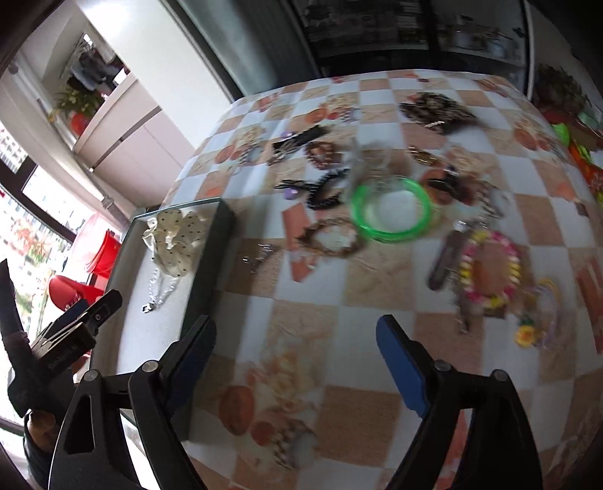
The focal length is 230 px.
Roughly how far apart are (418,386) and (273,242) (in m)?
0.204

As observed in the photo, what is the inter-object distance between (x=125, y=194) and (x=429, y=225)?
1.881m

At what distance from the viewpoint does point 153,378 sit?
6.1 centimetres

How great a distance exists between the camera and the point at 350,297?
19.0cm

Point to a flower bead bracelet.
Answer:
[490, 264]

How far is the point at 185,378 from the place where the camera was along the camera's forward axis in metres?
0.073

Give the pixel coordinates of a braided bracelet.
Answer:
[332,238]

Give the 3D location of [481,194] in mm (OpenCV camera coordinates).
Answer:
(194, -66, 178)

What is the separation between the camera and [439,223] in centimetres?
18.6

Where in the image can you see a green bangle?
(392, 209)

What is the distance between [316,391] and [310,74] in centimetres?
90.9

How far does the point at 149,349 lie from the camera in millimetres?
234

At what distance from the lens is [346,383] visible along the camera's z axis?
158mm

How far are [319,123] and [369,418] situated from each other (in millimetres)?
386

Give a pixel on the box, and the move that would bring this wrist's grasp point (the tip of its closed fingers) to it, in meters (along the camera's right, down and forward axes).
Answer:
(205, 264), offset (-0.096, -0.029, 0.103)

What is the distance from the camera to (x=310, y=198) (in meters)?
0.247

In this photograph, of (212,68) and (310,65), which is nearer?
(212,68)

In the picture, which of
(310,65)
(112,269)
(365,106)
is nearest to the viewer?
(112,269)

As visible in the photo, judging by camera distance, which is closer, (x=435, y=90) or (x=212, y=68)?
(x=435, y=90)

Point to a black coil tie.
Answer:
(326,190)

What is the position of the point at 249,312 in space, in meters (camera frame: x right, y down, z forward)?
(-0.045, 0.054, 0.219)

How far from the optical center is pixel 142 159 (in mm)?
997
